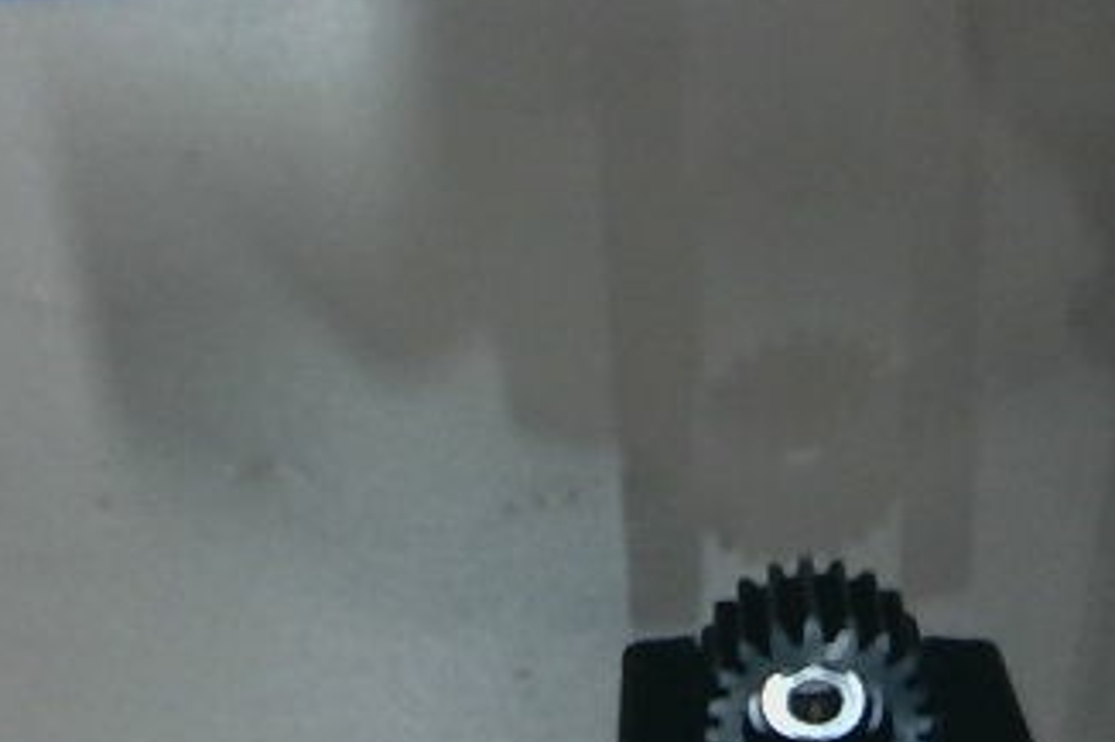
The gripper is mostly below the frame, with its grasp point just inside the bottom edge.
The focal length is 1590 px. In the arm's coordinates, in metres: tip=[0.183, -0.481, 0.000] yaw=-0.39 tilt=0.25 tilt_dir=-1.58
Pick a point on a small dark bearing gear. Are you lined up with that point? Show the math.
Small dark bearing gear: pixel (819, 712)
Spot straight below the gripper: (809, 739)
Gap right in the image ~ -0.001 m
Gap up in the image ~ 0.013 m
Image right, in the arm's axes = (cos(yaw), sin(yaw)) = (cos(-0.39), sin(-0.39)) = (0.925, -0.380)
Image up, in the arm's axes = (-sin(yaw), cos(yaw)) = (0.380, 0.925)
Move = gap right * image right + gap up * image up = -0.001 * (0.925, -0.380) + 0.013 * (0.380, 0.925) = (0.004, 0.012) m
New position = tip + move = (0.183, -0.481) + (0.004, 0.012) = (0.187, -0.469) m
Length of the move = sqrt(0.004**2 + 0.012**2) = 0.013 m
Lined up (within 0.02 m)? 0.013 < 0.02, so yes
